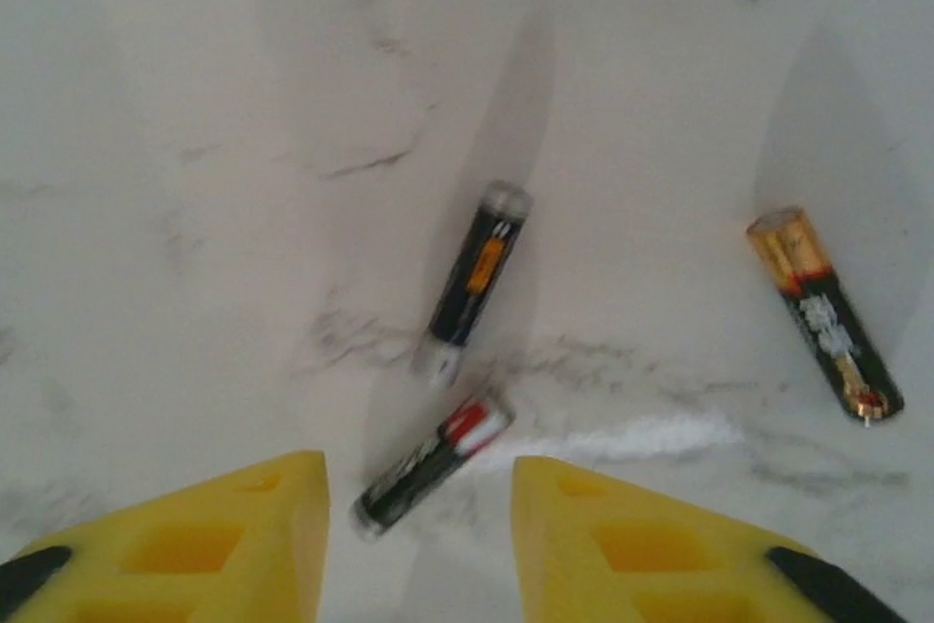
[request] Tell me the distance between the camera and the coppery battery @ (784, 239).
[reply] about 0.114 m
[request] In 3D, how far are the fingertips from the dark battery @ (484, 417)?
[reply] about 0.037 m
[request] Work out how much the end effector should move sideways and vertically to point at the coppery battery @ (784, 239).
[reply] 0.065 m to the right, 0.024 m up
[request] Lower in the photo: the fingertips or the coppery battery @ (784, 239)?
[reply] the fingertips
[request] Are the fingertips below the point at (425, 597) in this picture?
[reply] no
